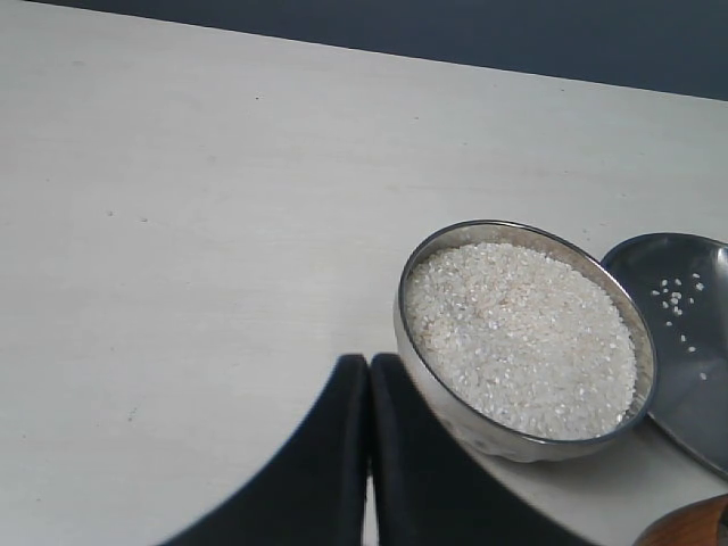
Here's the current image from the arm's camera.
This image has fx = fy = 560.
After going 300 millimetres forward, am I still short of the plate at [683, 331]?
Nope.
Left or right: where is the plate at [683, 331] relative to the jaws?
Right.
From the wrist camera, does the bowl at [455, 398] show up left or right of the gripper?
Right.
